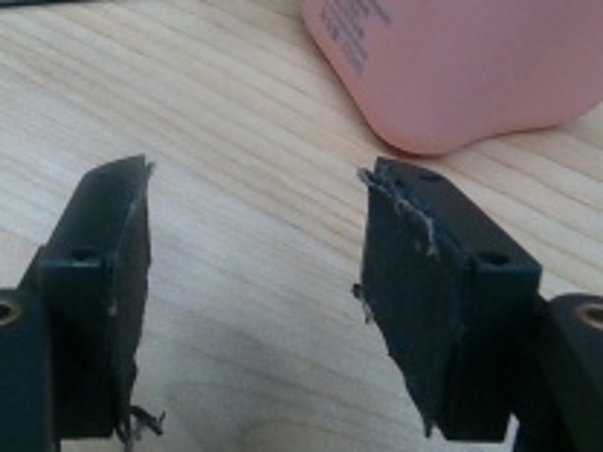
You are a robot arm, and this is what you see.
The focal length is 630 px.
### distance camera the spot at pixel [82, 337]
around 7.0 centimetres

### Give me the direct distance from the spot at pixel [82, 337] to the spot at pixel [569, 126].
around 15.3 centimetres

### how far the spot at pixel [340, 241] from the spot at pixel [592, 94]
around 7.2 centimetres

### Please tell me the depth of the spot at pixel [169, 70] as seen from the camera.
around 16.4 centimetres

### What's the depth of the spot at pixel [569, 126] in this frame?
around 18.2 centimetres

### Which is nearer to us in this shot, the spot at pixel [337, 412] or the spot at pixel [592, 94]?
the spot at pixel [337, 412]

